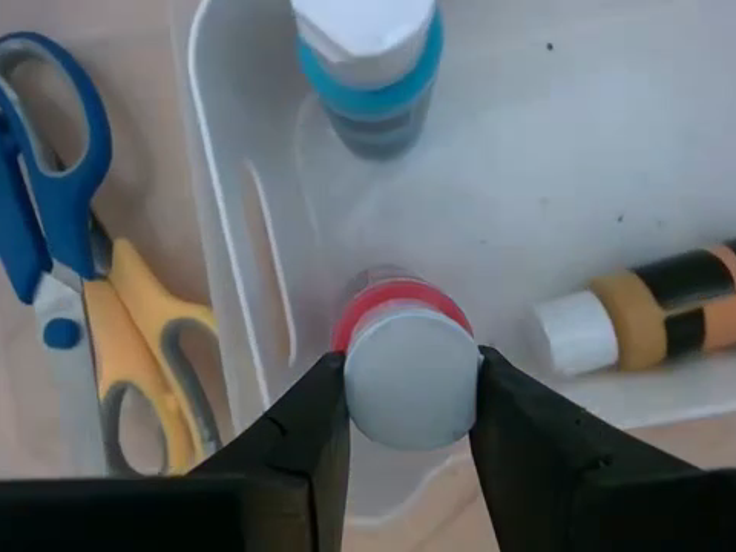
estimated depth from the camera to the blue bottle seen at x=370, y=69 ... 10.2 centimeters.
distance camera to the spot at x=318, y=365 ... 9.8 centimeters.
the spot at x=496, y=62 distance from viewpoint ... 18.3 centimeters.
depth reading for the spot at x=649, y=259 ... 18.8 centimeters.
